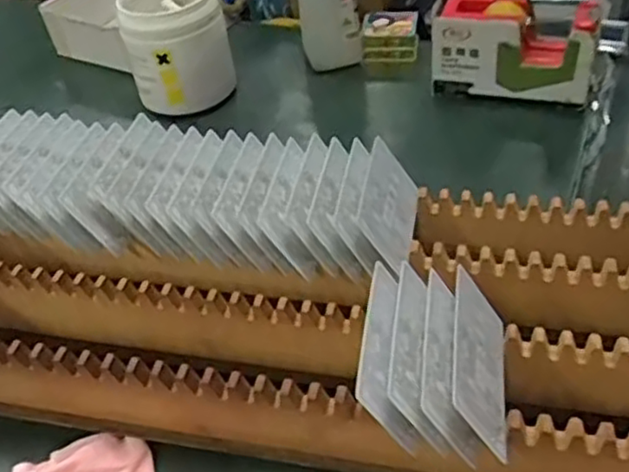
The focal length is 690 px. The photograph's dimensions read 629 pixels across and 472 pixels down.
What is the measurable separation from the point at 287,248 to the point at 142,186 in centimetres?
9.8

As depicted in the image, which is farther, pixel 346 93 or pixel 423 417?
pixel 346 93

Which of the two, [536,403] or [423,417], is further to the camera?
[536,403]

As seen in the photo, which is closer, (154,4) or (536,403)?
(536,403)

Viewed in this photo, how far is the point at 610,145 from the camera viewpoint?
0.56 m

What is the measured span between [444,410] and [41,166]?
297 millimetres

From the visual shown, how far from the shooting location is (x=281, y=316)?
392mm

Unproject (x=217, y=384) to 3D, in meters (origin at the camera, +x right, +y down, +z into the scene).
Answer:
(-0.050, 0.078, 0.361)

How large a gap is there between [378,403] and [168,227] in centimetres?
17.3

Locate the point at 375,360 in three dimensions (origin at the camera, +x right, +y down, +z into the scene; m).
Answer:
(0.029, 0.059, 0.327)

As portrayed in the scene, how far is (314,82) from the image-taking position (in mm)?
687

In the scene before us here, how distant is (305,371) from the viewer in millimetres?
412

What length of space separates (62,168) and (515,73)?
0.37m

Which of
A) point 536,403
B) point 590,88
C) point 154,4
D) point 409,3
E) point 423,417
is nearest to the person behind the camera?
point 423,417

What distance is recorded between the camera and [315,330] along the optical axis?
1.283ft

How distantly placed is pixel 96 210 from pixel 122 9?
25.3 cm

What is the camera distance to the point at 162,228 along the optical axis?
41.4 cm

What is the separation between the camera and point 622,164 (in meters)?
0.54

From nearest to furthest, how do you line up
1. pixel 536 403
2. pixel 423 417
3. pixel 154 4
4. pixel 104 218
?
pixel 423 417
pixel 536 403
pixel 104 218
pixel 154 4

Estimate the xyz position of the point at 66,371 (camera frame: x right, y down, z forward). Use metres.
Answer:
(-0.134, 0.073, 0.374)

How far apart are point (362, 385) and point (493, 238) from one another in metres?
0.18

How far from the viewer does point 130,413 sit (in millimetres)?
388

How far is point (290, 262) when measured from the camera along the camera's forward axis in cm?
41.0
